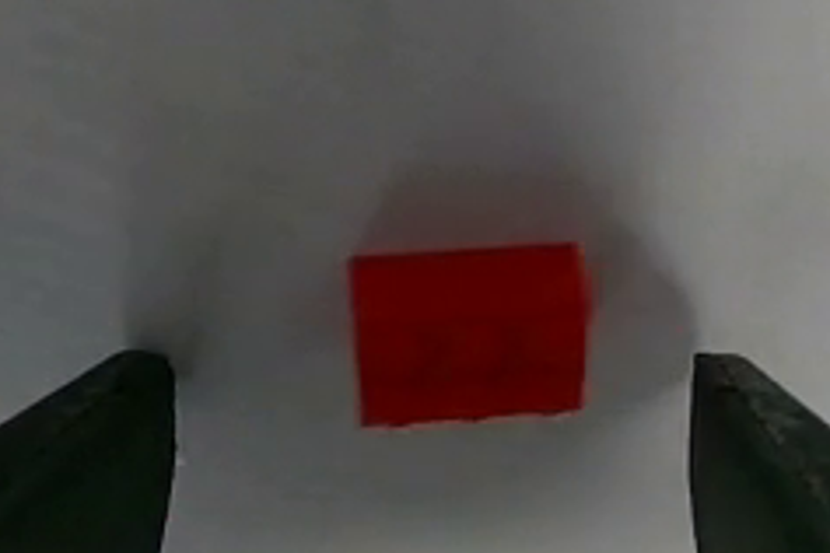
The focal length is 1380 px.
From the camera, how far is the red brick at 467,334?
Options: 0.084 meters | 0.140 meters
0.140 meters

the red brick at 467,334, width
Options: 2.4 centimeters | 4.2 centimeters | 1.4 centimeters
2.4 centimeters

